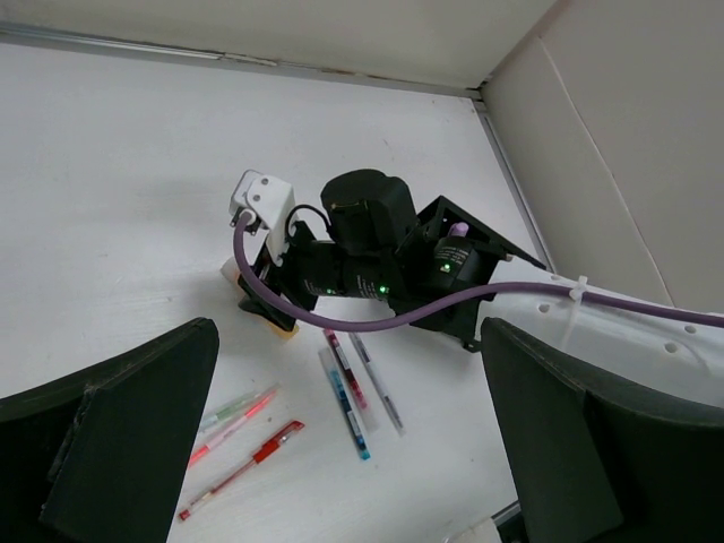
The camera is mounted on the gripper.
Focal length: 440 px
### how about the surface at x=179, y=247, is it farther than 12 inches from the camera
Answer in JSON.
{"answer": true}

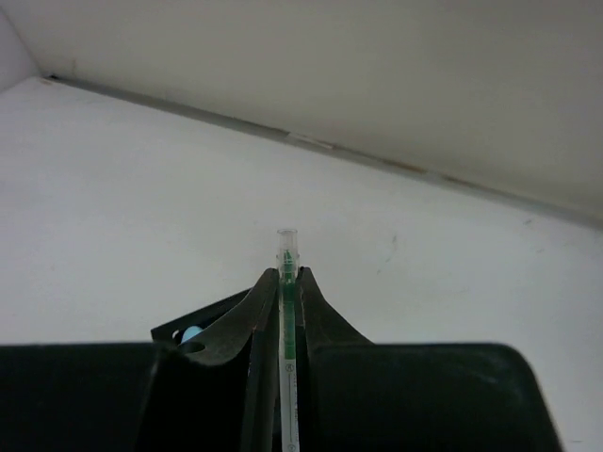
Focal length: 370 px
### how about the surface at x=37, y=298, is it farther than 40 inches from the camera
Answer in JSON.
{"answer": false}

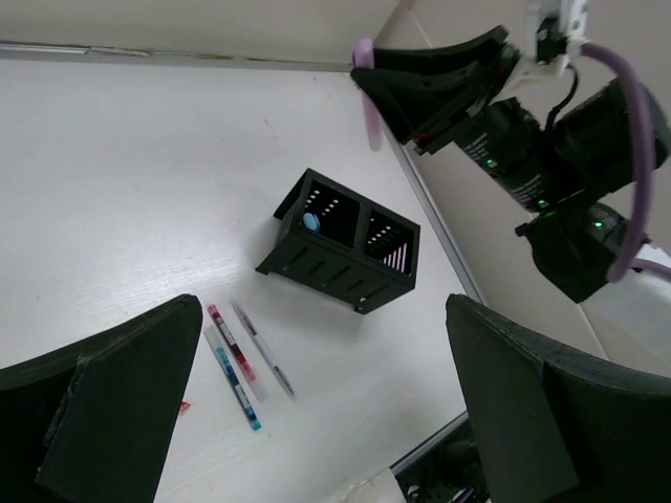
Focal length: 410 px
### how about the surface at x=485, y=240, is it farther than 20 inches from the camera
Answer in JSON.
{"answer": true}

